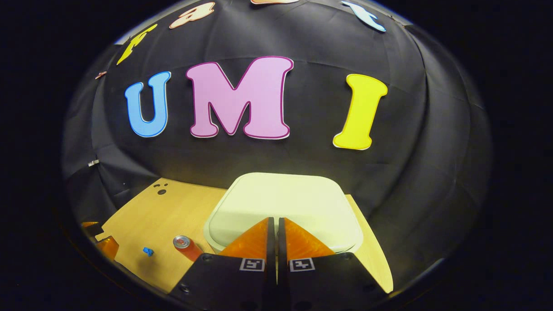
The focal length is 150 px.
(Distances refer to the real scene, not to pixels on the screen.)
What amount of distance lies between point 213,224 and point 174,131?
493 millimetres

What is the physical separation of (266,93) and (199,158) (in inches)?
15.40

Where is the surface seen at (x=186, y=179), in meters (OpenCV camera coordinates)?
(-0.478, 0.143, 0.657)

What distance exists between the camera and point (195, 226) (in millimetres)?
427

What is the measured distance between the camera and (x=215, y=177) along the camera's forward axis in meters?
0.609

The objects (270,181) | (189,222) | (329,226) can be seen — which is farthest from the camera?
(189,222)

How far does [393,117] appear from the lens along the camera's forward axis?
1.266 ft

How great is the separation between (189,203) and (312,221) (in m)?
0.615

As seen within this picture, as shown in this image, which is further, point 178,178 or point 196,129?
point 178,178

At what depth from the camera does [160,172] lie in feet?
2.136

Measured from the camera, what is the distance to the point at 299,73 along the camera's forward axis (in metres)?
0.352

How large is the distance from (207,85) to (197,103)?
3.11 inches

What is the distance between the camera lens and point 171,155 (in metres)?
0.539

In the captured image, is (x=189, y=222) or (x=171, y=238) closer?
(x=171, y=238)

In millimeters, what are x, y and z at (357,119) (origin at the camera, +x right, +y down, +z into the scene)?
(264, -133, 409)

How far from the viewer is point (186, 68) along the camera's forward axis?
0.333 meters

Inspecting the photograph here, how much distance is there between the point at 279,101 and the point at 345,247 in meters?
0.414

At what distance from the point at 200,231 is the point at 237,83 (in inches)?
22.97

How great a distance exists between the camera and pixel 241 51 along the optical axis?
318 mm

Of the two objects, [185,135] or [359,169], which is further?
[359,169]

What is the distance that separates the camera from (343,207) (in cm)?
19.7

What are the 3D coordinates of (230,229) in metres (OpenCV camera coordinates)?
(-0.056, 0.102, 0.149)

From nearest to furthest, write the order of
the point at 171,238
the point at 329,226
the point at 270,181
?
the point at 329,226 → the point at 270,181 → the point at 171,238
